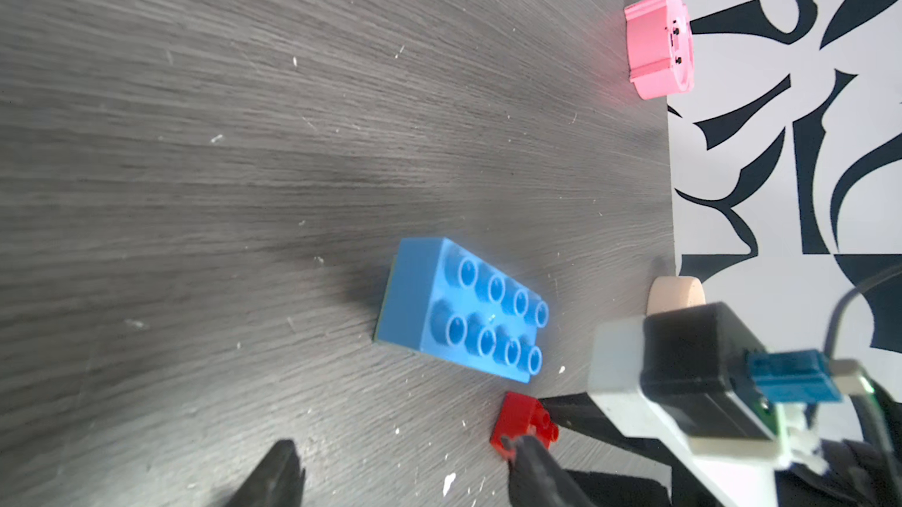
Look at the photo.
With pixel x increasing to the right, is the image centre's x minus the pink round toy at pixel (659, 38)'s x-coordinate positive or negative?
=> negative
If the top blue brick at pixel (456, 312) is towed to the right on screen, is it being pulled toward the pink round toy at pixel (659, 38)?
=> yes
